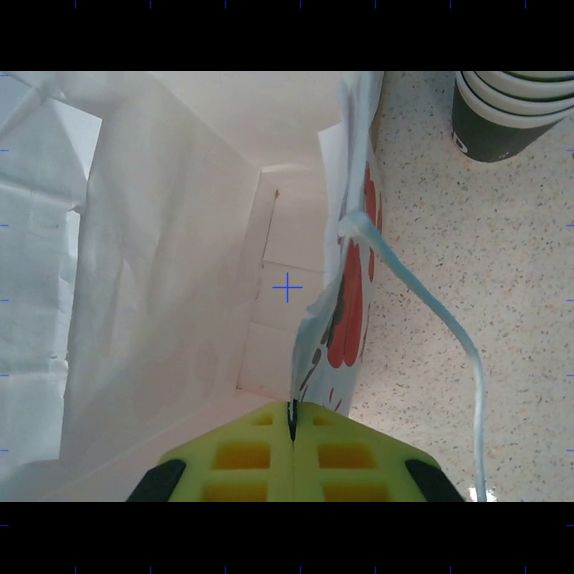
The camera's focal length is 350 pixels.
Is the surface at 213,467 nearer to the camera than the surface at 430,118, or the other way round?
surface at 213,467

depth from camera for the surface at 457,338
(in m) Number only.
0.303

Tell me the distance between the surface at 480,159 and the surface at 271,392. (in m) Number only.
0.283

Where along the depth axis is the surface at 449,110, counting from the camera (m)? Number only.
0.311

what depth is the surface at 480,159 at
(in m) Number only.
0.294

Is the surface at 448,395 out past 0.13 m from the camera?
yes

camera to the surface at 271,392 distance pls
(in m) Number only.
0.349

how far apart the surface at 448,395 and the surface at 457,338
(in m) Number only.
0.052

